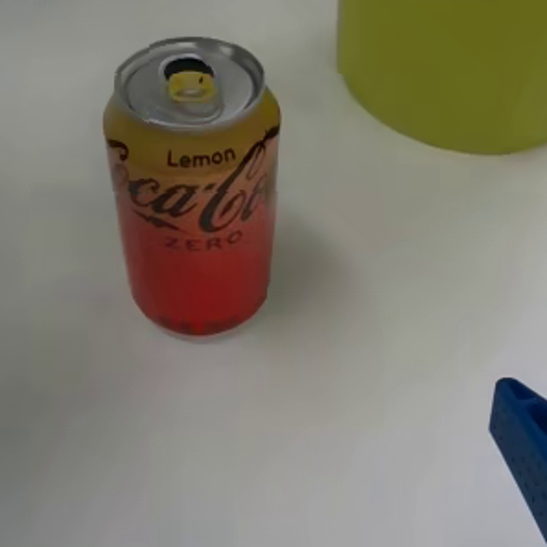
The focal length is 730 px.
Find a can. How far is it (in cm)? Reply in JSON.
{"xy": [192, 212], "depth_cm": 26.4}
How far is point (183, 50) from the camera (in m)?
0.275
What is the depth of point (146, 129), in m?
0.248
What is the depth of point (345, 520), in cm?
27.4
